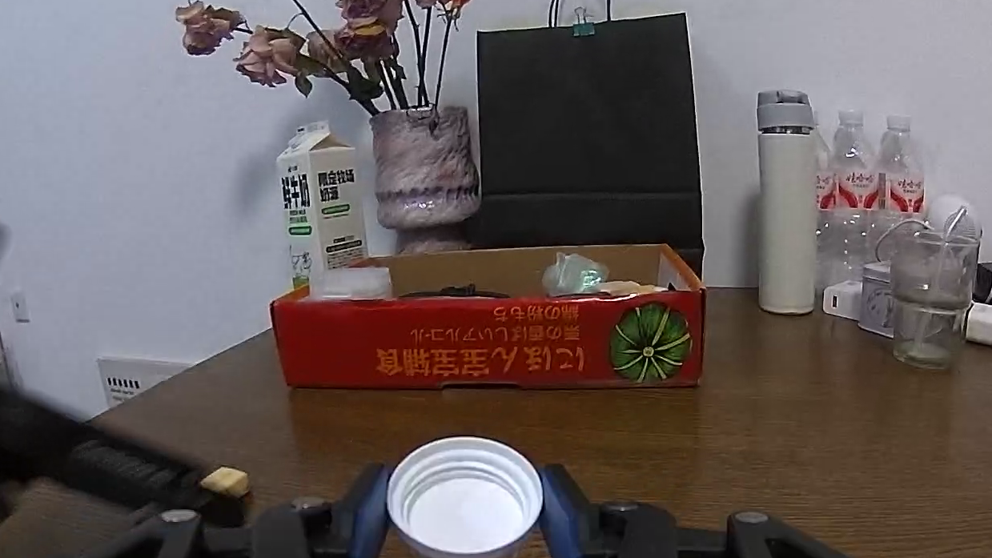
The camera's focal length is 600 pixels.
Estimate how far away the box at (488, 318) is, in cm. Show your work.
Real span: about 31.2 cm
Edges: (273, 322), (704, 314)
Span in pixels = sqrt((704 - 273)^2 + (322 - 314)^2) = 431 px
Depth = focal length * real span / span in pixels = 600 * 31.2 / 431 = 43.4 cm
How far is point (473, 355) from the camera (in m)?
0.417
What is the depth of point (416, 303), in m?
0.415
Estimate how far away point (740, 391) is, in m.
0.387
